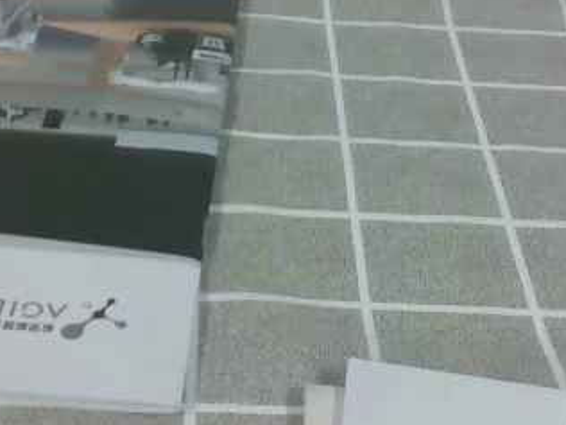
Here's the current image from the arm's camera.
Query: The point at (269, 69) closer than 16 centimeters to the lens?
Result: no
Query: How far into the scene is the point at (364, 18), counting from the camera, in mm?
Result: 427 millimeters
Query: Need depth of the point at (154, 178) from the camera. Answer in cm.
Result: 33.6 centimeters
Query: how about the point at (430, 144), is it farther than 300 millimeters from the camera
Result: yes
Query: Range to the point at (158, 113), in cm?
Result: 36.3 centimeters
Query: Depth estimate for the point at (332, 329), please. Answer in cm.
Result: 29.8 centimeters
